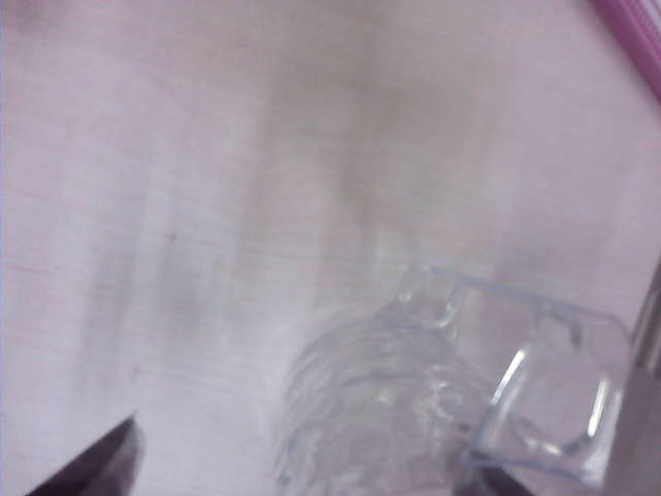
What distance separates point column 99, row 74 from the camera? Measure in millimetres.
138 millimetres.
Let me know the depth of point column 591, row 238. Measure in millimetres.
166 millimetres.
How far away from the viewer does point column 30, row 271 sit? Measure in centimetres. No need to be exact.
15 centimetres.
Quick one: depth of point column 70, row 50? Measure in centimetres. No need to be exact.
14 centimetres.
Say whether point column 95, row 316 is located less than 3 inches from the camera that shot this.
No.
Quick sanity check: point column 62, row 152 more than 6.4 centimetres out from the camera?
Yes.
